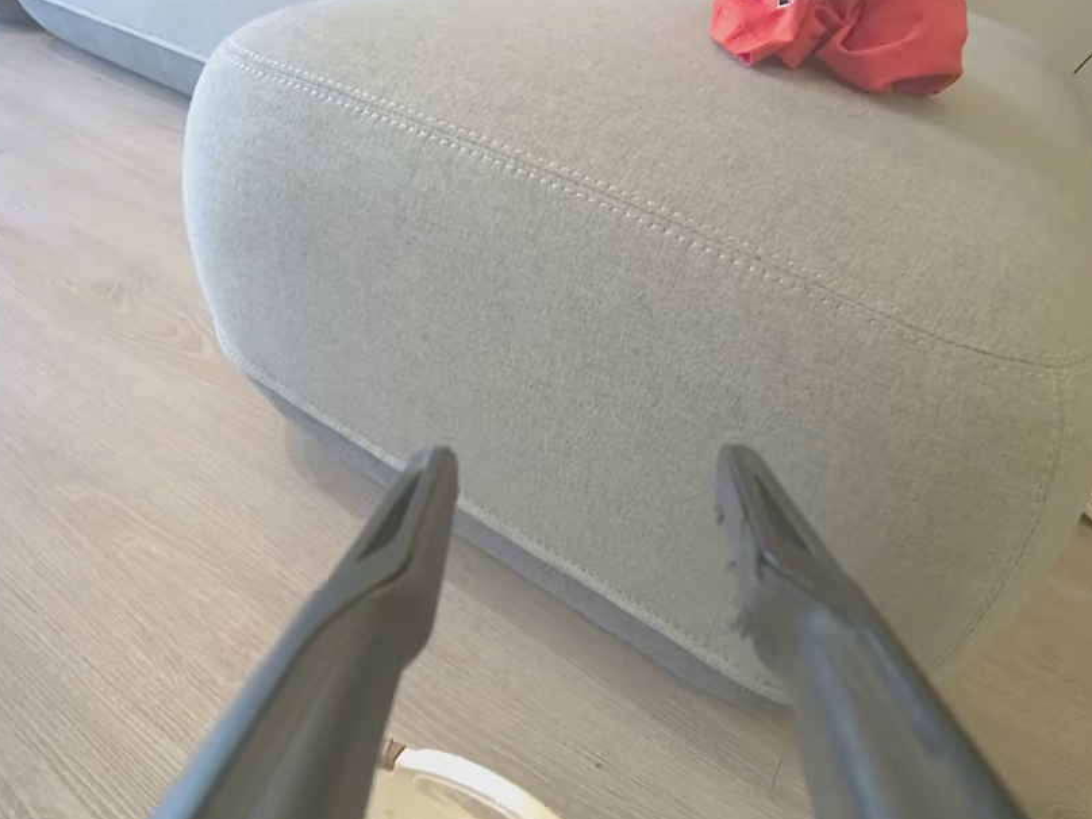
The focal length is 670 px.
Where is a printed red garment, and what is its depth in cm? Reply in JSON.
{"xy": [826, 2], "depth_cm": 37.2}
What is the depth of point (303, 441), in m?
0.60
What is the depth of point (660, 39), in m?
0.39
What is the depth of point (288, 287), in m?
0.41
